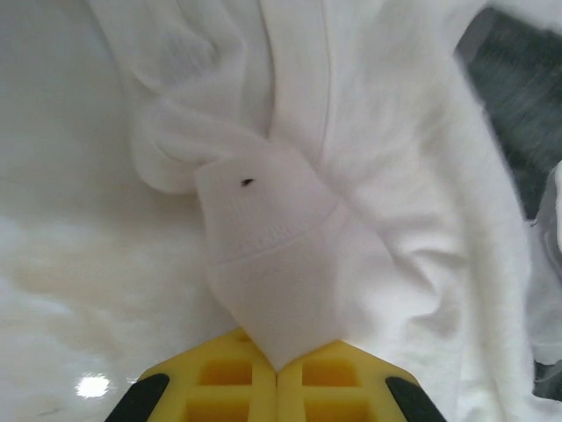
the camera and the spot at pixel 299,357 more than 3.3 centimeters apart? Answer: Yes.
